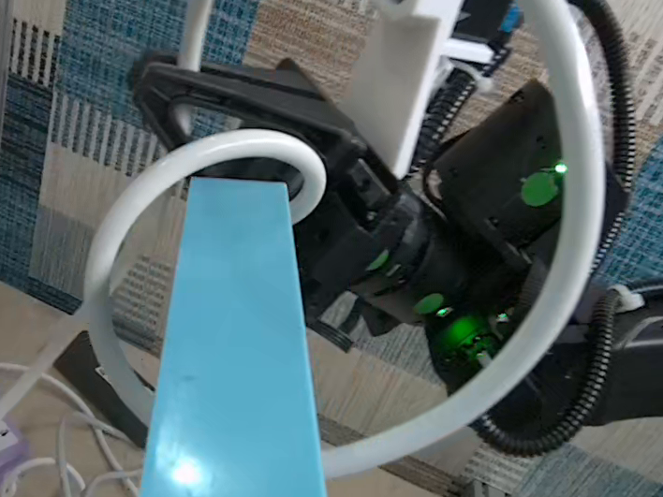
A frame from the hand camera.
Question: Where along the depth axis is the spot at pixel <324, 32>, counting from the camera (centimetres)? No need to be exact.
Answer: 65 cm

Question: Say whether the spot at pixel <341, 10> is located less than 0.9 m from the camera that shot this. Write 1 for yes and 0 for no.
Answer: 1

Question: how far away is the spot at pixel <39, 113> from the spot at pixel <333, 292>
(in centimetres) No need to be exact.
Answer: 61 cm

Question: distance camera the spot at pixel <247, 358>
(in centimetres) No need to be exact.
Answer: 13 cm

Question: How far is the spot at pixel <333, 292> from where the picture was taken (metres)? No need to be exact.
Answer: 0.27 m

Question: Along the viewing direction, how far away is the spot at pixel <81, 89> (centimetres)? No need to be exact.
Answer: 71 cm

